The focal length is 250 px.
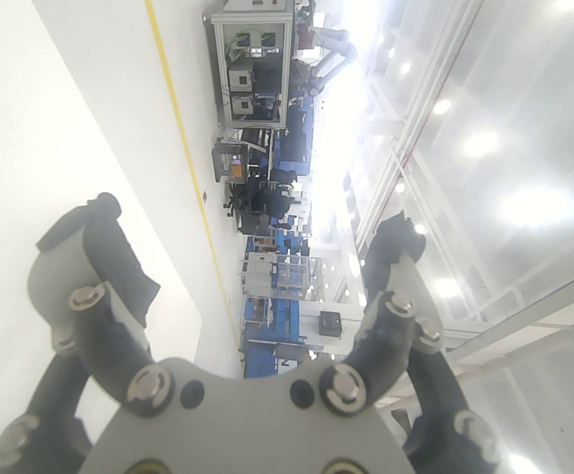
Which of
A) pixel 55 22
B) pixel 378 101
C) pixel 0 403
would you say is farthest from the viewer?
pixel 378 101

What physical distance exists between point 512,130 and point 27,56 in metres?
5.01

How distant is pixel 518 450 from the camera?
4063 millimetres

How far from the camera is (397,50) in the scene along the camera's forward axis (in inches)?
208.17

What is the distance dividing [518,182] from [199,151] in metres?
4.16

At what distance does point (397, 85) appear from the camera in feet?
18.04

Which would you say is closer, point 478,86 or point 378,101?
point 478,86

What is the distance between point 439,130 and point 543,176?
6.516 ft

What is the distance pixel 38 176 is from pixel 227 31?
121.45 inches

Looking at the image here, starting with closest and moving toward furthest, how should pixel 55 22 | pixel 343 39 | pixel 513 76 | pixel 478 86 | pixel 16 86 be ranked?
pixel 16 86 < pixel 55 22 < pixel 343 39 < pixel 513 76 < pixel 478 86

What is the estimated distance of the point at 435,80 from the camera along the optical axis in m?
4.73

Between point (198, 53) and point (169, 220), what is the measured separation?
167.2 cm

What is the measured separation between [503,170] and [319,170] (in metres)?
3.11

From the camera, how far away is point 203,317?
3238 millimetres

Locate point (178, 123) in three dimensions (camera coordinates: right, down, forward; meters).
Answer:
(-0.927, -0.959, 1.961)

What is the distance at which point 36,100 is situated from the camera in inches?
8.60

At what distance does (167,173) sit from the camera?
6.165 ft

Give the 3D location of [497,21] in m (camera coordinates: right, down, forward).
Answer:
(3.011, -3.154, 3.841)

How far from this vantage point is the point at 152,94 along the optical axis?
1.54 m

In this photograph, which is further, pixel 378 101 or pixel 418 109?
pixel 378 101

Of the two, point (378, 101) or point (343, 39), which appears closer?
point (343, 39)

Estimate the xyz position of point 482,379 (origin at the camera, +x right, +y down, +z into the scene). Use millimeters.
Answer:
(2974, 2155, 4668)

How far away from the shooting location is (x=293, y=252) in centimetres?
662.6
